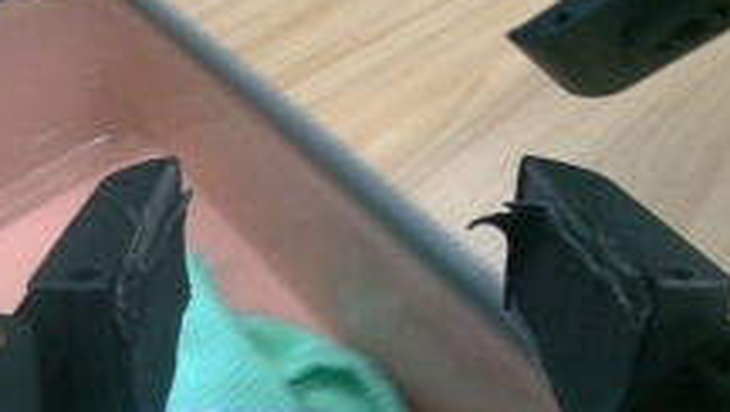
Q1. Could you estimate how far the surface at (x=559, y=42) is from the camera in centimeters? Round it. Tell me briefly.
A1. The surface at (x=559, y=42) sits 14 centimeters from the camera.

Q2. Could you estimate how far the surface at (x=343, y=42) is from the camera in centimeters? Round it. Tell me briefly.
A2. The surface at (x=343, y=42) sits 36 centimeters from the camera.

Q3. Could you estimate how far the surface at (x=126, y=336) is from the camera in centimeters? Round it. Tell me briefly.
A3. The surface at (x=126, y=336) sits 8 centimeters from the camera.

Q4. Could you estimate how far the surface at (x=295, y=342) is from the camera in centimeters? Round it. Tell me briefly.
A4. The surface at (x=295, y=342) sits 23 centimeters from the camera.

Q5. Could you estimate how far the surface at (x=217, y=207) is from the camera in centimeters? Round it. Tell me briefly.
A5. The surface at (x=217, y=207) sits 28 centimeters from the camera.

